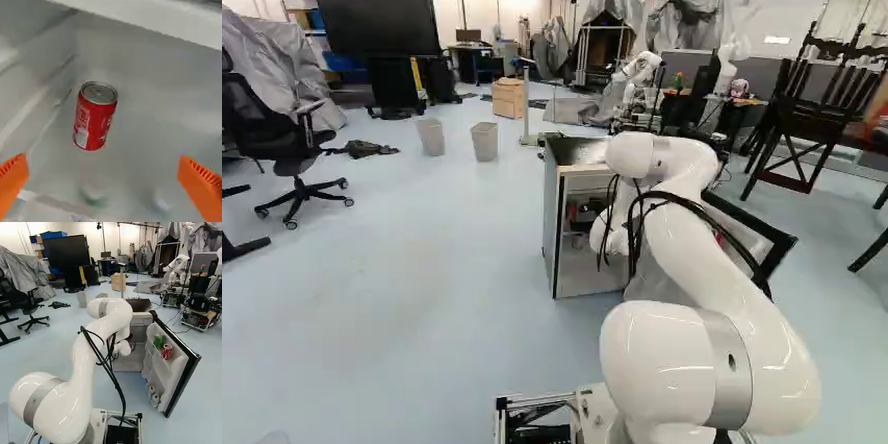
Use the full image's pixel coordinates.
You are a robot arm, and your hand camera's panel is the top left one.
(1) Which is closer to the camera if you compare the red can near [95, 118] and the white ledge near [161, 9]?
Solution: white ledge
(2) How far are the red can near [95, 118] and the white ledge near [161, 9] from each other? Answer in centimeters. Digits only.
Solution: 19.3
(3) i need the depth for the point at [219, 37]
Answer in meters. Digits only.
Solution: 0.096
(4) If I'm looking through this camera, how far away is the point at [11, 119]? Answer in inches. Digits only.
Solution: 8.6
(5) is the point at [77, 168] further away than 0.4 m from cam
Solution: no
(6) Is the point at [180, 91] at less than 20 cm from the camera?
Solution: no
